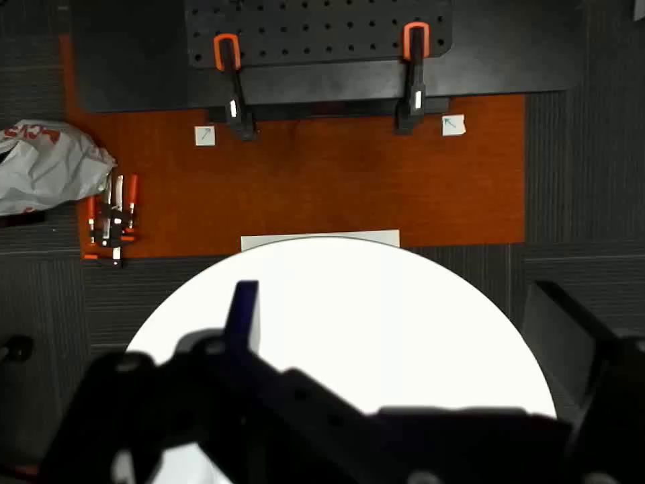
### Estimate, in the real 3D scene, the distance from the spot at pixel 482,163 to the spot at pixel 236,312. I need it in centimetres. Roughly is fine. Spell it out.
one hundred twenty-nine centimetres

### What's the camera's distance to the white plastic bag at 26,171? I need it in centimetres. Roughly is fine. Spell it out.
one hundred nine centimetres

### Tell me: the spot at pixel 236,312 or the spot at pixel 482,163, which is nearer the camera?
the spot at pixel 236,312

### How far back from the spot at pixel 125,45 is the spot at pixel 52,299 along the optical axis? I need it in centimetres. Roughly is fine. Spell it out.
seventy-eight centimetres

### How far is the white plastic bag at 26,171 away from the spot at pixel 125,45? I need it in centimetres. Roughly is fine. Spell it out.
sixty-seven centimetres

